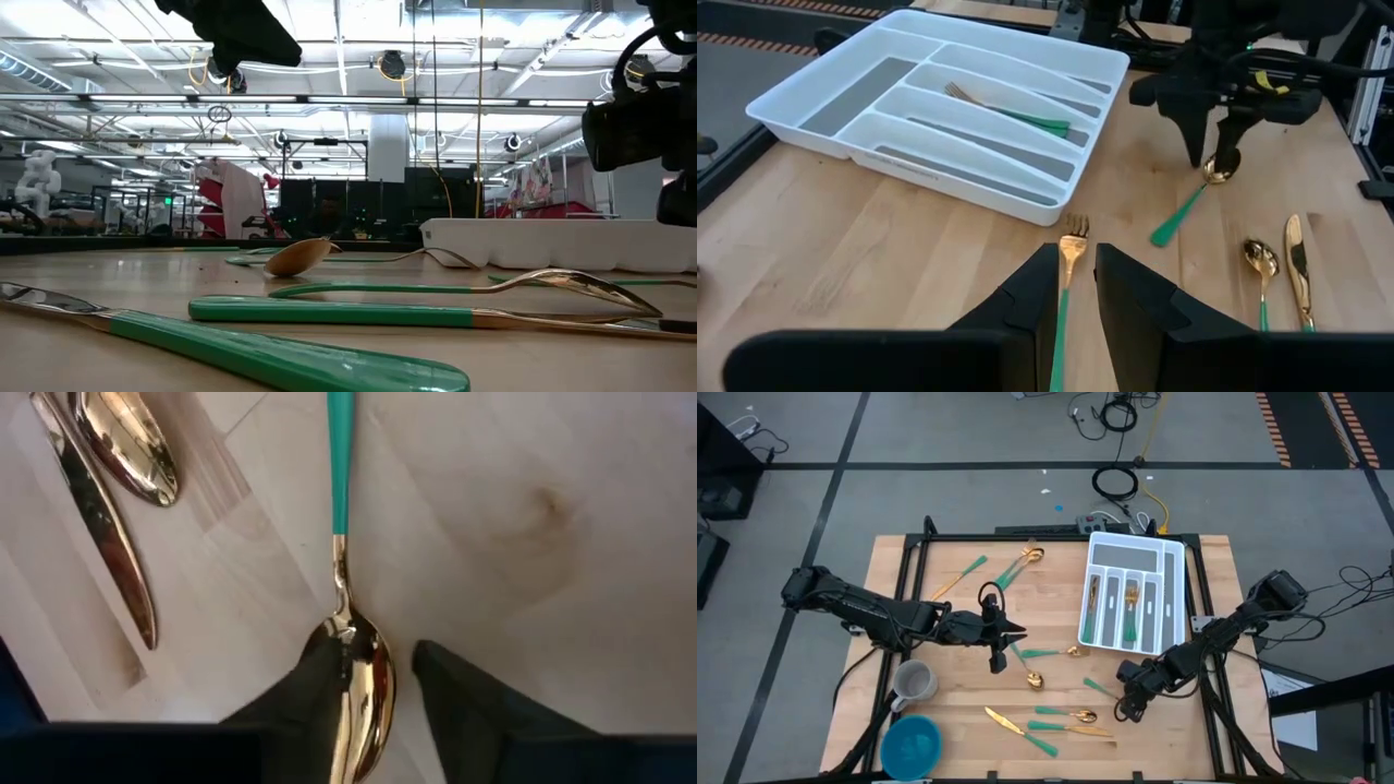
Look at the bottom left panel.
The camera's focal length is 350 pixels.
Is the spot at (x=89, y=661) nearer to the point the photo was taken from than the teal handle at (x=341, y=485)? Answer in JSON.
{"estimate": false}
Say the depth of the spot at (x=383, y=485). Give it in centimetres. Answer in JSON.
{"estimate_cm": 10.8}
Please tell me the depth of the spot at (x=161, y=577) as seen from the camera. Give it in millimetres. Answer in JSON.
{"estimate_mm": 148}
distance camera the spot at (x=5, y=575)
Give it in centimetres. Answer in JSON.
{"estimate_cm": 18.6}
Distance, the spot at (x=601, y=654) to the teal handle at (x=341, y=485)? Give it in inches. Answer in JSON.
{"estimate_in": 3.5}
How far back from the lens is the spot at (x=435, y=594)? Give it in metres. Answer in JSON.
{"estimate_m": 0.109}
